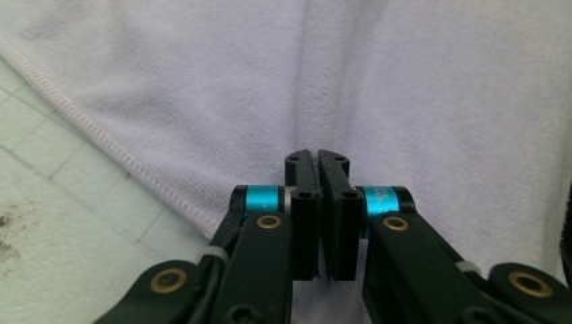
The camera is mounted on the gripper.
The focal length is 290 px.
closer to camera: the spot at pixel (281, 103) or the spot at pixel (122, 15)?
Answer:
the spot at pixel (281, 103)
How far from the camera would you say the spot at pixel (240, 132) is?
Answer:
4 inches
Can you tell how far the spot at pixel (367, 41) is from the camera?
Answer:
6 inches
What is the Euclidean distance between the spot at pixel (413, 104) and the spot at pixel (367, 41)?
Answer:
2 inches
Depth to the spot at pixel (29, 130), please.
Answer:
5 inches
How far away does the spot at pixel (20, 73) sit from the point where this was shot?
Answer:
5 inches
Taking 12 inches as the threshold, is the spot at pixel (413, 104) beyond it from the camera? (Y/N)
Answer:
N
